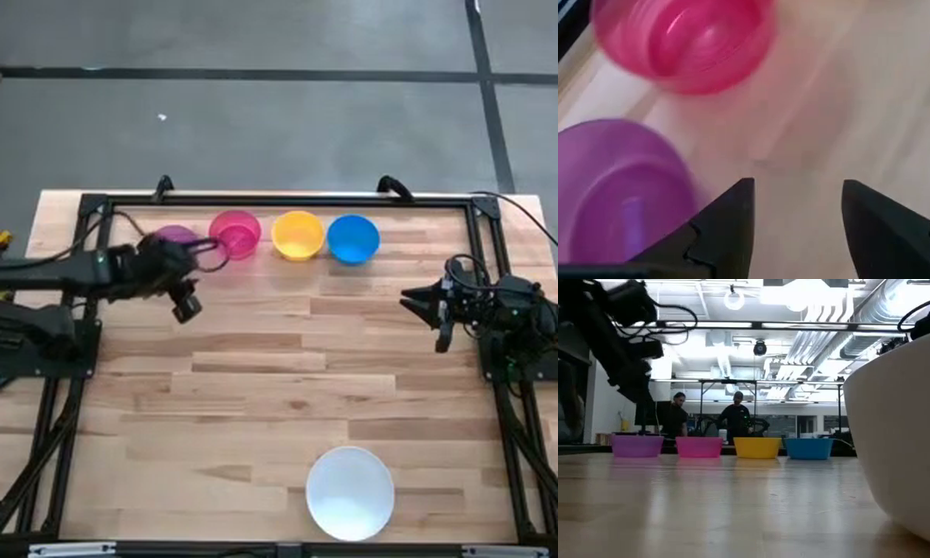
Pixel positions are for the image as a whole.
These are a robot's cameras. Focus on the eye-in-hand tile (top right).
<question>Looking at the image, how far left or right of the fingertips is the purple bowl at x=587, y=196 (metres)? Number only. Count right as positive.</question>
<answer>-0.134</answer>
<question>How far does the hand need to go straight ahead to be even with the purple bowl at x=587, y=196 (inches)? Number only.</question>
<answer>4.2</answer>
